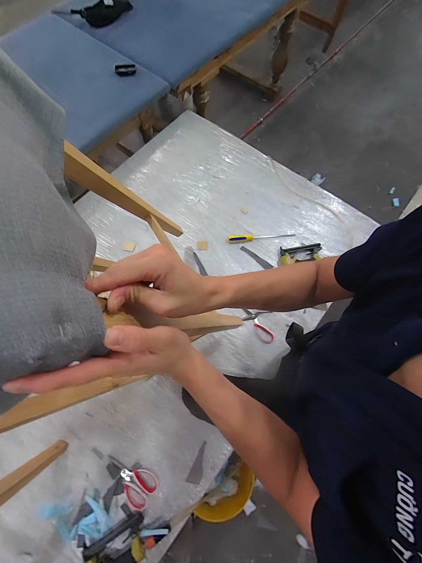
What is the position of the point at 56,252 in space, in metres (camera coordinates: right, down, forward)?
(-0.126, -0.024, 0.183)

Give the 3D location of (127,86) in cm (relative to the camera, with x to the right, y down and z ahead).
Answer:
(-45.9, -106.7, 122.7)

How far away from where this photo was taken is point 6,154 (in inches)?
7.99

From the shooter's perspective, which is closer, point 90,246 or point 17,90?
point 90,246

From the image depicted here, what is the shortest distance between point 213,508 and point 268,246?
1110 mm

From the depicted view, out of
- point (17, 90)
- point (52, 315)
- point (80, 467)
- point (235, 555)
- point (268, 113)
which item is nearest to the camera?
point (52, 315)

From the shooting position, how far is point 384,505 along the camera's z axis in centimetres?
18.5

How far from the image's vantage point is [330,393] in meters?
0.280

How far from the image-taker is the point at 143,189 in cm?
110.2

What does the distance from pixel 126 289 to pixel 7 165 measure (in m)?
0.145

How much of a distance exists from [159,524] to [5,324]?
896 millimetres

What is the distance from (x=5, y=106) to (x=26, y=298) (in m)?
0.261

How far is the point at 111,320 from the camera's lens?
0.709ft

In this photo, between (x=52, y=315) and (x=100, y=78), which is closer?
(x=52, y=315)

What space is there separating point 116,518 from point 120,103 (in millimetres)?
1899

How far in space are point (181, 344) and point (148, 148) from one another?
4.180ft

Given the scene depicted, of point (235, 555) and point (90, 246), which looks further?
point (235, 555)

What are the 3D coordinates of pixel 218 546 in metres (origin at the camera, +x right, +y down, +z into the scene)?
(0.038, 1.362, 1.155)

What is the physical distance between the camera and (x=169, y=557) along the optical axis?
2.591 ft

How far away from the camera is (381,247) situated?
0.288 metres

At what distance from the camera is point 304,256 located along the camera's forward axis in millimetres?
976

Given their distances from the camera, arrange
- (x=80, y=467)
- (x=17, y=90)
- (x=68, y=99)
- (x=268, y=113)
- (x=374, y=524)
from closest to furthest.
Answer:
(x=374, y=524), (x=17, y=90), (x=80, y=467), (x=68, y=99), (x=268, y=113)

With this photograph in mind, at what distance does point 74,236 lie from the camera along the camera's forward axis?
219 mm
